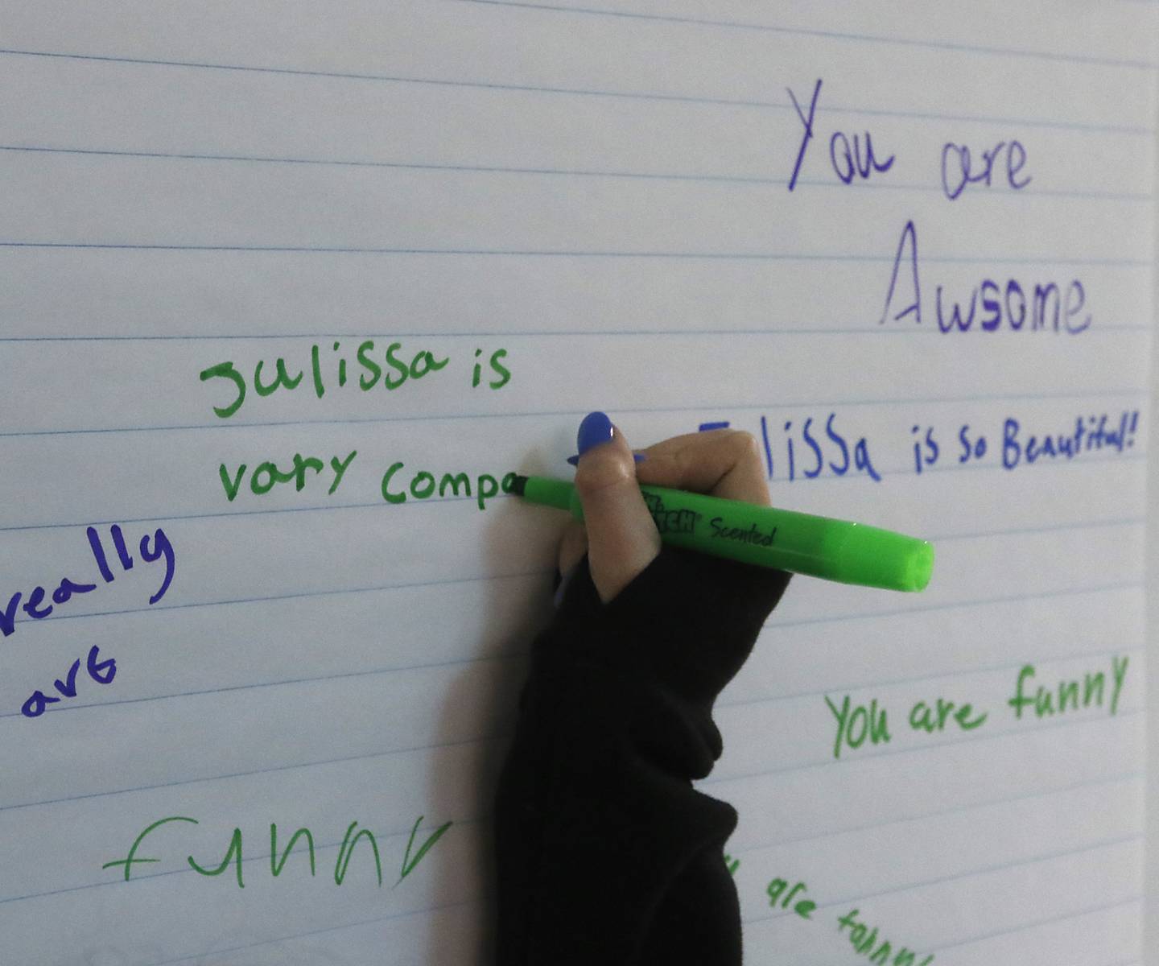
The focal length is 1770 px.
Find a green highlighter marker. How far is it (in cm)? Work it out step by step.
Position in the image: (765, 534)
Opposite edges: (511, 486), (932, 570)
Size in pixels = √((932 − 511)² + (570 − 486)²) = 429 px
True size ≈ 12.2 cm
Depth = focal length × true size ÷ size in pixels = 1770 × 12.2 ÷ 429 = 50.3 cm
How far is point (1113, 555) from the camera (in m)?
0.647
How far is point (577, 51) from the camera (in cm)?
54.0
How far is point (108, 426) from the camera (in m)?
0.501
